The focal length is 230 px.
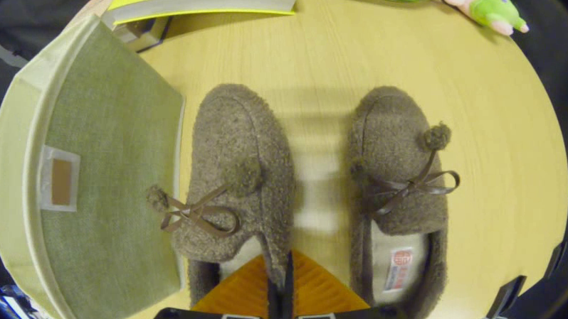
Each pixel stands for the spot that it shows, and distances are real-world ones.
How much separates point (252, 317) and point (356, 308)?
44mm

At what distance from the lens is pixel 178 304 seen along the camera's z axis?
19.7cm

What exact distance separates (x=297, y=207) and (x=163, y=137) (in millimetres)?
150

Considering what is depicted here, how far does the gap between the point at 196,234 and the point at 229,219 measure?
0.072 ft

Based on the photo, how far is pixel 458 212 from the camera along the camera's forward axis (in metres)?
0.179

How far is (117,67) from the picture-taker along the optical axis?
0.125m

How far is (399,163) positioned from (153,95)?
0.213 metres

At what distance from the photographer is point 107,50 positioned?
108 mm

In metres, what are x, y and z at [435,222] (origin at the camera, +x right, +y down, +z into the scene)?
(0.095, 0.045, 0.115)

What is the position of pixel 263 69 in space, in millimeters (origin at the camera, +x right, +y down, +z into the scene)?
(-23, -118, 243)

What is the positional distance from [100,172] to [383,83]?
0.278m

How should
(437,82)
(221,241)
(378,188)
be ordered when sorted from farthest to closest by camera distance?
(437,82)
(378,188)
(221,241)

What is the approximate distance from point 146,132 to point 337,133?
17.6cm

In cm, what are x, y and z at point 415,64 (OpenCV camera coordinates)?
(16.5, -13.7, 22.8)

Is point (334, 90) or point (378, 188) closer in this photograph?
point (378, 188)

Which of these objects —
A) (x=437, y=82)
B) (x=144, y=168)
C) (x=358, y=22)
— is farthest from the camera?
(x=358, y=22)

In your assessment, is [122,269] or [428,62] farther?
[428,62]

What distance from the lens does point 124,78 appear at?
0.444 feet

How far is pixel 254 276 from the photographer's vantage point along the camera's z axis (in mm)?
106

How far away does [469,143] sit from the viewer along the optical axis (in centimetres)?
19.6

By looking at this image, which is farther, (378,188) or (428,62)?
(428,62)

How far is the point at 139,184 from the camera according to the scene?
161mm

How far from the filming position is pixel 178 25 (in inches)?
11.34
